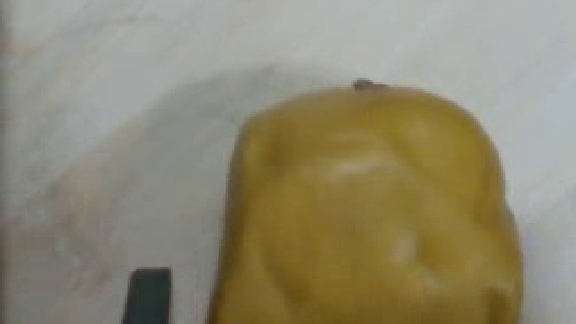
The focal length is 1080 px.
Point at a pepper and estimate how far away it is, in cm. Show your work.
Position in the image: (362, 317)
Endpoints: (222, 256), (520, 302)
Size in pixels = √((520 - 222)² + (302 - 256)²) = 302 px
Physical size ≈ 5.1 cm
Depth = focal length × physical size / size in pixels = 1080 × 5.1 / 302 = 18.2 cm
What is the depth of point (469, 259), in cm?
18.2
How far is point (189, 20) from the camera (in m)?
0.233
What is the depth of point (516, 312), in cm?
18.5
